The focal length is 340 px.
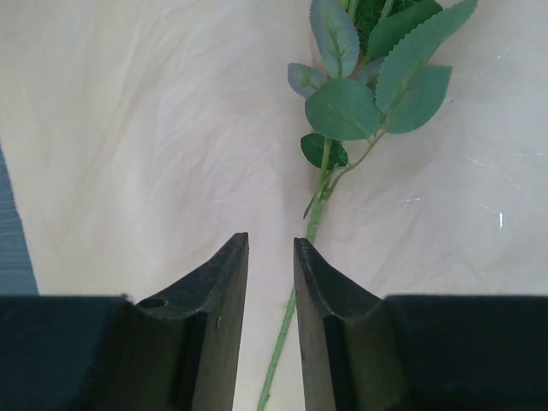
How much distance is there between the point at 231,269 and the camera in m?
0.102

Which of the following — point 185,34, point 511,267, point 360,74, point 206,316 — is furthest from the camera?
point 185,34

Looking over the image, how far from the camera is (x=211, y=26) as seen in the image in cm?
20.1

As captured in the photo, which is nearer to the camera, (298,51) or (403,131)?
(403,131)

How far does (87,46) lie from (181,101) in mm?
83

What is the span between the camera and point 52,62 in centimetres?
24.2

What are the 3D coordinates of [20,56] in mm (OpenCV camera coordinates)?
(-192, -112, 250)

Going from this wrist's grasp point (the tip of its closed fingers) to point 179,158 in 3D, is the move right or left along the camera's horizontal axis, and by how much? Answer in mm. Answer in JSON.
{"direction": "left", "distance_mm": 62}

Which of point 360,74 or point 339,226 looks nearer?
point 360,74

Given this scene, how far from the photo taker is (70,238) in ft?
0.900

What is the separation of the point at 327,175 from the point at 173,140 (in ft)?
0.352

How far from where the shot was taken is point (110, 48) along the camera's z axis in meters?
0.225

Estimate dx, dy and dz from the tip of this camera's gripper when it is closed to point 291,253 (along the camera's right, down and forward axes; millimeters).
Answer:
(13, 14, 68)

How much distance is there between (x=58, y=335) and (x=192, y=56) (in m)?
0.208

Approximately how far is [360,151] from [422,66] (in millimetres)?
55

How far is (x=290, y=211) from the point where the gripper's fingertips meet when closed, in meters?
0.065

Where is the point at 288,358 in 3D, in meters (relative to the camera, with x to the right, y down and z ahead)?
(0.009, 0.109, 0.237)

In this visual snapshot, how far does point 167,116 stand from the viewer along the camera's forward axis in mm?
222

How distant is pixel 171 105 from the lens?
22.0 cm

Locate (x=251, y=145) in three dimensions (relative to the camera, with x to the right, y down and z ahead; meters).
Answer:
(-0.015, -0.037, 0.209)

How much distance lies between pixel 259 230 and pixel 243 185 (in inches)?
1.24

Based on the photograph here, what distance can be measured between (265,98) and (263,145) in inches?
1.10

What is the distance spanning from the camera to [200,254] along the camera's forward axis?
0.239m

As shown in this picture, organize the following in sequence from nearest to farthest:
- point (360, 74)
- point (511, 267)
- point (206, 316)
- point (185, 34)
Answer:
point (206, 316) < point (360, 74) < point (511, 267) < point (185, 34)

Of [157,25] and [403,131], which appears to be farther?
[157,25]

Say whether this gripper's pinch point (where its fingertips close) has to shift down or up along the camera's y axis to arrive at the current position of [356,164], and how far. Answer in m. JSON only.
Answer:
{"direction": "up", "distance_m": 0.041}

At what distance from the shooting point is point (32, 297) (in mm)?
35
